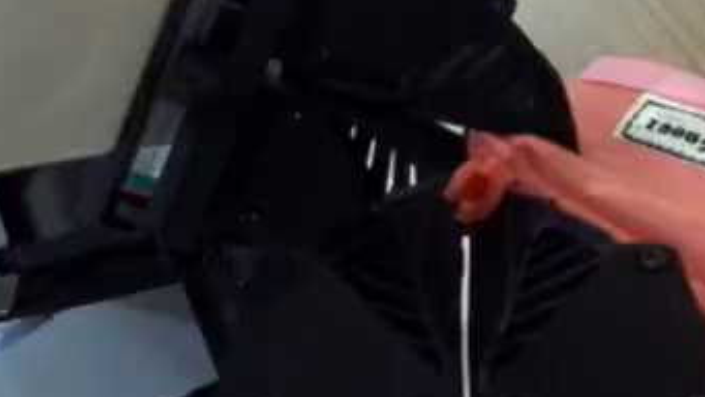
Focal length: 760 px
the surface at column 681, row 104 depth (from camera) ... 224 millimeters
the surface at column 513, row 131 camera distance ... 211 millimeters
camera depth of the surface at column 218, row 52 ... 172 millimeters
